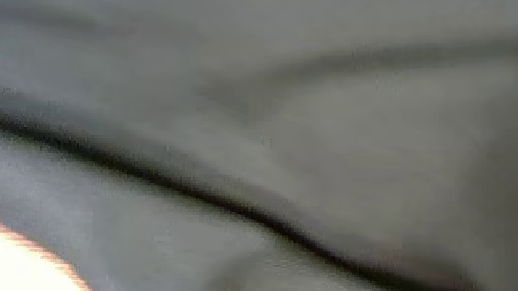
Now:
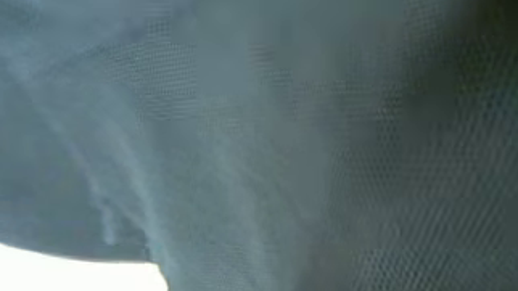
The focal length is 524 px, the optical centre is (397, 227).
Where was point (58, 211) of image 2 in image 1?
[110, 212]
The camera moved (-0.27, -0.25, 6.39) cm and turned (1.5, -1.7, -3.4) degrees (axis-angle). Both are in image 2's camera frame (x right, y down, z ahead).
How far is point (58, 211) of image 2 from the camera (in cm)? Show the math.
Match in image 1: (110, 212)
Lens distortion: small
Corrected for the turn = (110, 212) rotated by (-1.5, 1.7, 3.4) degrees = (131, 210)
Disparity in x = 131 - 58 = 73 px
Pixels from centre = 131 - 397 = -266 px
Depth = (focal length · move right - pixels from centre · move ahead) / disparity = (524 · (-0.27) - (-266) · 6.39) / 73 = (-141.48 - (-1699.74)) / 73 = 1558.26 / 73 = 21.3 cm
